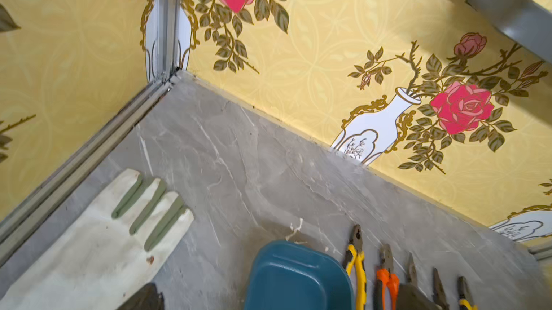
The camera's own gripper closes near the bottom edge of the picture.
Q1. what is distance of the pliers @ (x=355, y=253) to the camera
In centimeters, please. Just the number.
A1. 47.1

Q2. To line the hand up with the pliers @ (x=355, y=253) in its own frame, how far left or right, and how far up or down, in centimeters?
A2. right: 15.8, down: 27.7

